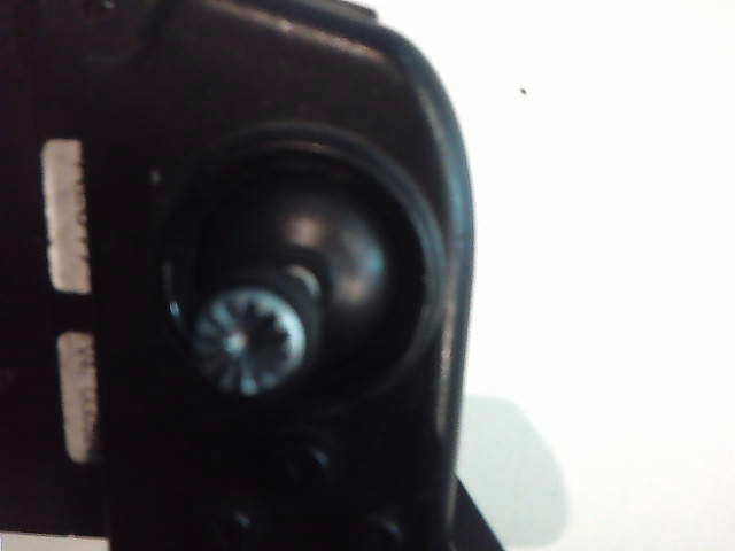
camera depth of the spot at pixel [154, 450]: 0.068 m
distance from the spot at pixel [662, 196] to the spot at pixel [619, 379]: 0.036 m
depth reading for the spot at pixel [70, 175]: 0.063 m
farthest of the spot at pixel [481, 335] and the spot at pixel [467, 255]: the spot at pixel [481, 335]
true distance the spot at pixel [467, 255] to the spot at pixel [718, 505]: 0.094 m
viewer distance to the spot at pixel [662, 196]: 0.093 m
